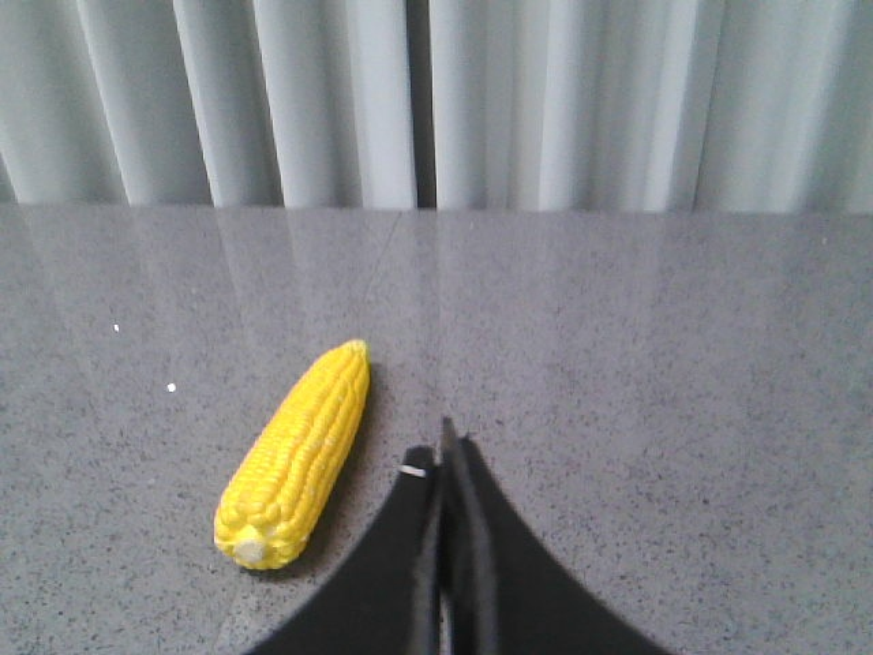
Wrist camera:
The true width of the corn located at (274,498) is 4.6 cm.
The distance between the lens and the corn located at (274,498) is 32.2 cm.
